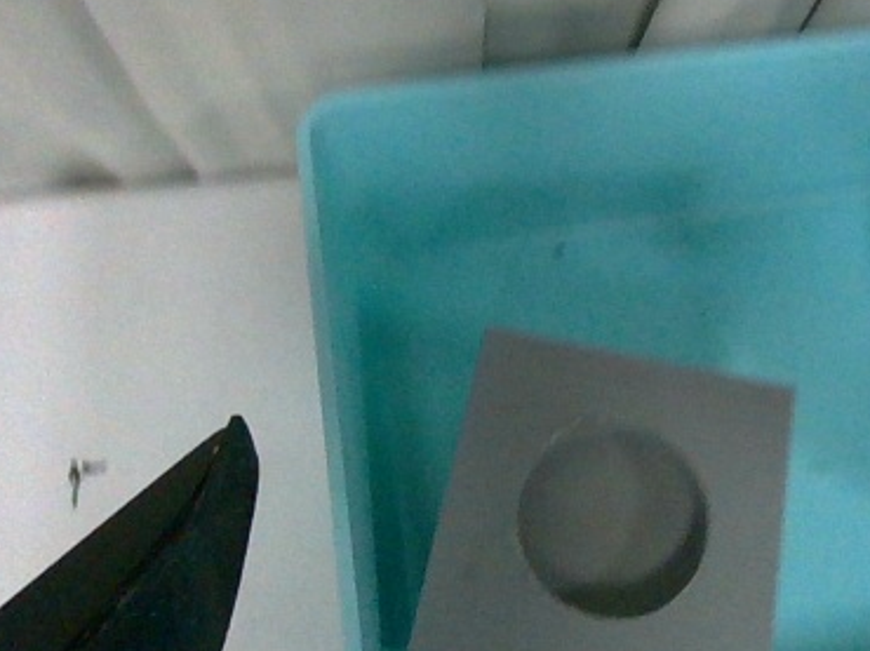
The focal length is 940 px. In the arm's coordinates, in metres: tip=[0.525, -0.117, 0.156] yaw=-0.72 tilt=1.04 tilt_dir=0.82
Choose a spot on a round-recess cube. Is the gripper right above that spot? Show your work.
Round-recess cube: pixel (497, 605)
Going straight down, the gripper lands at: (516, 622)
Offset right in the image ≈ -0.005 m
Offset up in the image ≈ 0.004 m
Image right, in the arm's axes = (cos(yaw), sin(yaw)) = (cos(-0.72), sin(-0.72)) = (0.752, -0.659)
Image up, in the arm's axes = (-sin(yaw), cos(yaw)) = (0.659, 0.752)
Move = offset right × image right + offset up × image up = -0.005 × (0.752, -0.659) + 0.004 × (0.659, 0.752) = (-0.001, 0.006) m
Target = tip + move = (0.525, -0.117) + (-0.001, 0.006) = (0.524, -0.111) m
Distance to move = √((-0.001)² + 0.006²) = 0.006 m
Lined up (within 0.02 m)? 0.006 < 0.02, so yes
